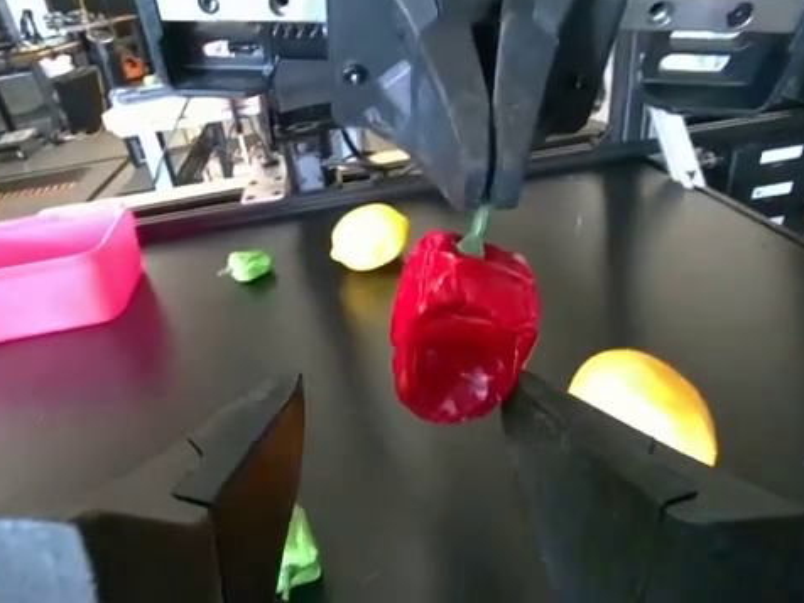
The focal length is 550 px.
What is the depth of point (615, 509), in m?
0.067
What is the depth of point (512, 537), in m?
0.243
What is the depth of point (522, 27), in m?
0.103
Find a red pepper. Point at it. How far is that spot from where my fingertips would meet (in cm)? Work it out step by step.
Where the fingertips would meet: pixel (410, 400), depth: about 11.0 cm
Red pepper: pixel (467, 326), depth: about 9.5 cm
Ahead = object depth - fingertip depth = 9.5 - 11.0 = -1.5 cm
Right of the fingertips: about 0.8 cm
Down from the fingertips: about -1.5 cm
Distance = sqrt(ahead^2 + right^2 + down^2) = sqrt((-1.5)^2 + 0.8^2 + (-1.5)^2) = 2.3 cm
